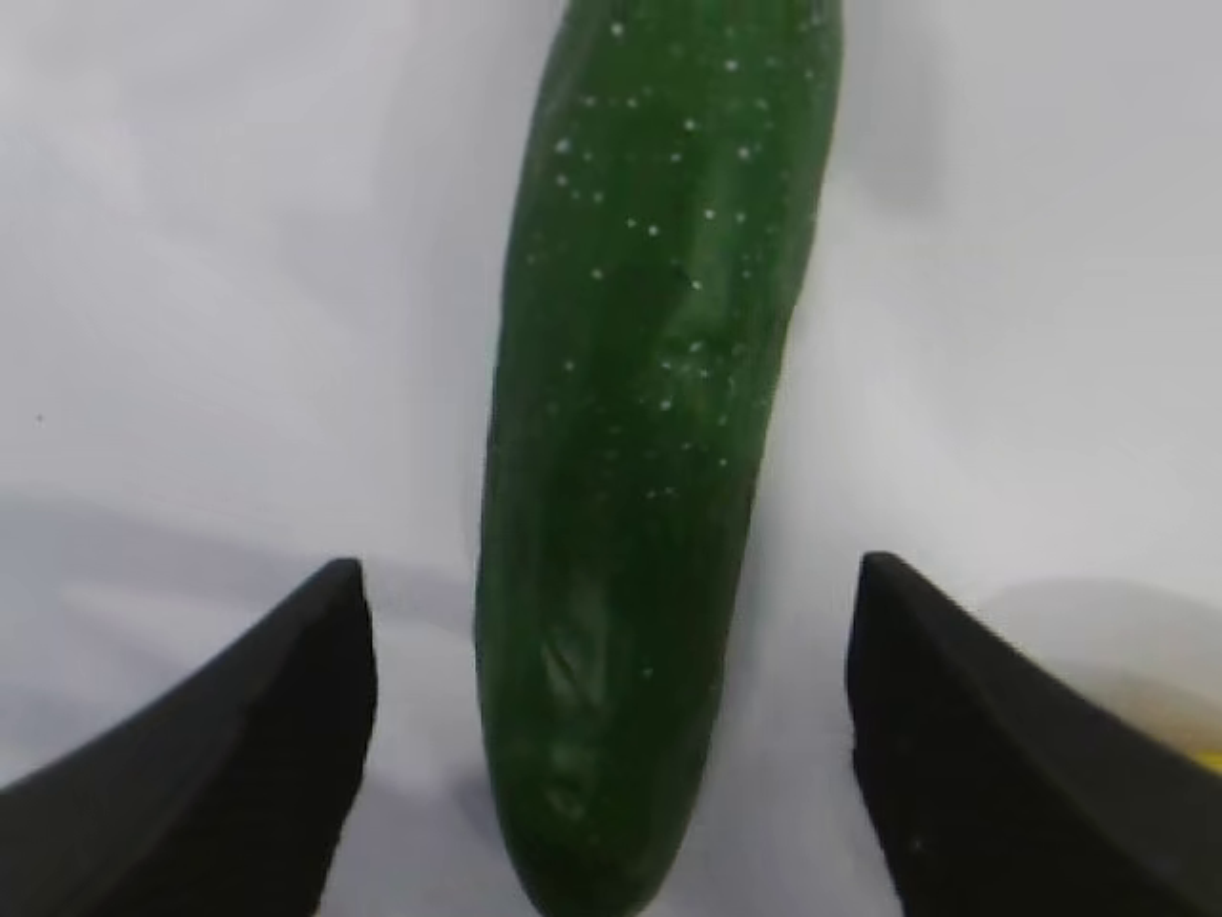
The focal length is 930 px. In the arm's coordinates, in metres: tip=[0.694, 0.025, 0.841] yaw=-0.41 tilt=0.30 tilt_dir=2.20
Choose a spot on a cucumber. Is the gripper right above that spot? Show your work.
Cucumber: at (650, 440)
Spot straight below the gripper: (635, 564)
Offset right in the picture: about 0.002 m
Offset up in the picture: about 0.020 m
Picture right, in the arm's axes = (cos(yaw), sin(yaw)) = (cos(-0.41), sin(-0.41)) = (0.917, -0.399)
Picture up, in the arm's axes = (-sin(yaw), cos(yaw)) = (0.399, 0.917)
Move = offset right * picture right + offset up * picture up = 0.002 * (0.917, -0.399) + 0.020 * (0.399, 0.917) = (0.010, 0.018) m
New position = tip + move = (0.694, 0.025) + (0.010, 0.018) = (0.704, 0.043) m
Distance to move = sqrt(0.010^2 + 0.018^2) = 0.021 m
Lined up (within 0.02 m)? 0.021 >= 0.02, so no
